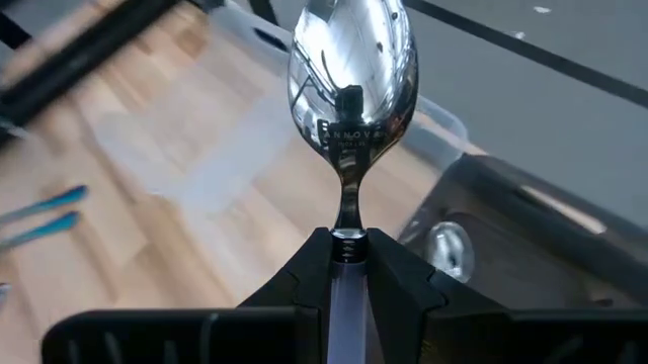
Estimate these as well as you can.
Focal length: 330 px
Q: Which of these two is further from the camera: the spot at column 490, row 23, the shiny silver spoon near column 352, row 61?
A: The spot at column 490, row 23.
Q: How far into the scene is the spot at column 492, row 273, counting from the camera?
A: Approx. 26.0cm.
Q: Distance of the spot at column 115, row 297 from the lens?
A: Approx. 32.5cm.
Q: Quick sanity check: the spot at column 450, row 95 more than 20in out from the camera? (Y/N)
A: Y.
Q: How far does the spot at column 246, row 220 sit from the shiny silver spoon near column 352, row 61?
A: Approx. 25.9cm.
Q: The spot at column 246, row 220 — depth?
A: Approx. 33.0cm.
